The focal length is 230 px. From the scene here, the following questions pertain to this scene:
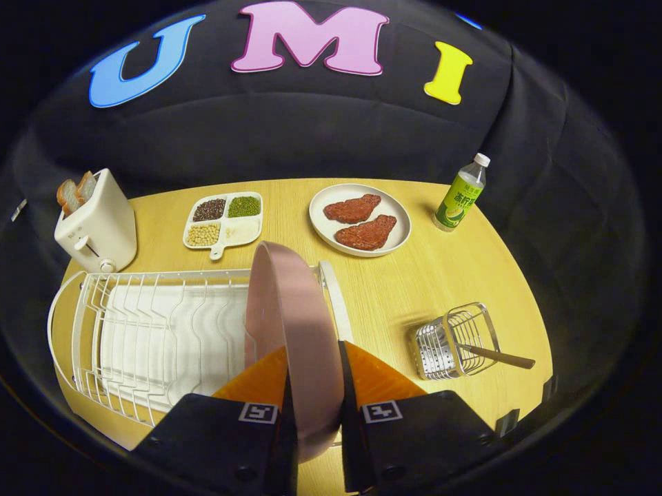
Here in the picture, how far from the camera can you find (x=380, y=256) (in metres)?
0.394

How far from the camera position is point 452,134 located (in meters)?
0.576

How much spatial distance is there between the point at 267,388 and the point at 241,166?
56.1 cm

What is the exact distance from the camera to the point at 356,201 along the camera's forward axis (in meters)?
0.456

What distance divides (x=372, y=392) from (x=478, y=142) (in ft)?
3.094

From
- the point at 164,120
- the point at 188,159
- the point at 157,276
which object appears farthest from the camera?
the point at 188,159

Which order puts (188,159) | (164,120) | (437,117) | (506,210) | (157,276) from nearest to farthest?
1. (157,276)
2. (164,120)
3. (188,159)
4. (437,117)
5. (506,210)

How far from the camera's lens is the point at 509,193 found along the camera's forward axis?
68.1cm

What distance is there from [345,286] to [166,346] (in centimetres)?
29.3

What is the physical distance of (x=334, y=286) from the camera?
0.735 feet

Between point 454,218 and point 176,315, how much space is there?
0.548 m

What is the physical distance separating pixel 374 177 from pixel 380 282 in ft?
1.405

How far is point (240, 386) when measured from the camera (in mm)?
78

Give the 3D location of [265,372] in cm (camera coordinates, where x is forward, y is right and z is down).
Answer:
(9.5, -3.3, 7.2)

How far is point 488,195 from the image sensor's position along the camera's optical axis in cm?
77.5

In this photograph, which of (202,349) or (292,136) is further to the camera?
(292,136)

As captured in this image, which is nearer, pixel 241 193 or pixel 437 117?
pixel 241 193

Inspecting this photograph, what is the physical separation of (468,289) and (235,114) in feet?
2.096

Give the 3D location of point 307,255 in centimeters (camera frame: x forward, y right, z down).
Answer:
(37.9, -3.9, 1.4)

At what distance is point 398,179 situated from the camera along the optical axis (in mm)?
681

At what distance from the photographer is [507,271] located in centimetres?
41.7

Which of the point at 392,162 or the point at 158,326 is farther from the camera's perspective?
the point at 392,162

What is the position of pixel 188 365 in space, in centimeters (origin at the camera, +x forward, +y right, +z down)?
(21.4, -18.6, 17.6)
